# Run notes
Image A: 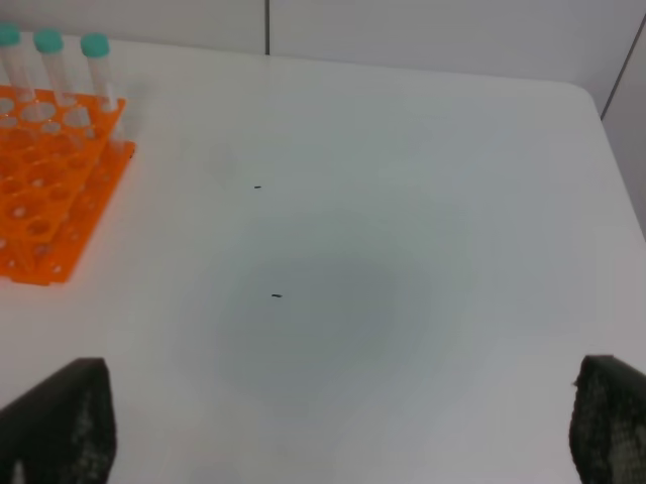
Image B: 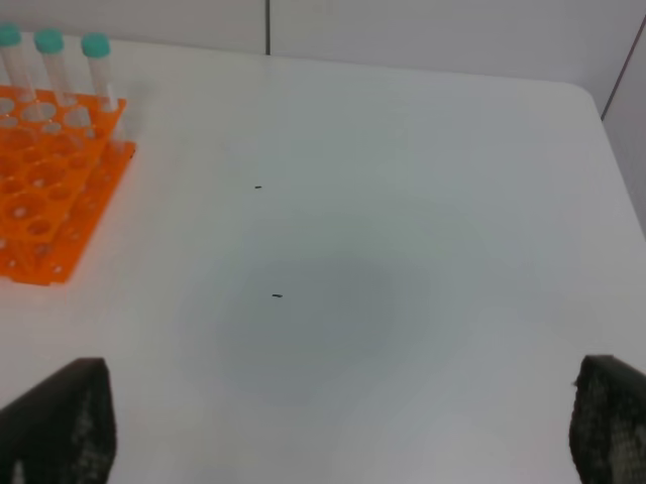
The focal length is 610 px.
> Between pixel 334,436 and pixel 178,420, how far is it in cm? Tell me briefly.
Around 10.3 centimetres.
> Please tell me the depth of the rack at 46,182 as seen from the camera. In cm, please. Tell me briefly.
The depth is 49.4 centimetres.
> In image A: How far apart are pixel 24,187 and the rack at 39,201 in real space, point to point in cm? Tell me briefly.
Roughly 2.0 centimetres.
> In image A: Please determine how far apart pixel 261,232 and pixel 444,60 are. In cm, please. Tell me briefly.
About 32.9 centimetres, straight-line.
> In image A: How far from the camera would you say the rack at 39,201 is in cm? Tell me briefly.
About 47.0 centimetres from the camera.
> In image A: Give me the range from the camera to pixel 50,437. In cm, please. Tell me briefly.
Maybe 10.0 centimetres.
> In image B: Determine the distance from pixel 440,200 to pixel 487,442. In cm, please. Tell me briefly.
My estimate is 23.2 centimetres.
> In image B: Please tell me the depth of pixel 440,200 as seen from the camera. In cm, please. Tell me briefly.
About 56.5 centimetres from the camera.
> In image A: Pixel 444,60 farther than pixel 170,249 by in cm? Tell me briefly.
by 19.8 centimetres
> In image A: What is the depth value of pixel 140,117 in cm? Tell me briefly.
62.0 centimetres, roughly.
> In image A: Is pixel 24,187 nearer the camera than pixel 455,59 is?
Yes
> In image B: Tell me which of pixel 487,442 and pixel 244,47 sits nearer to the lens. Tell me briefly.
pixel 487,442
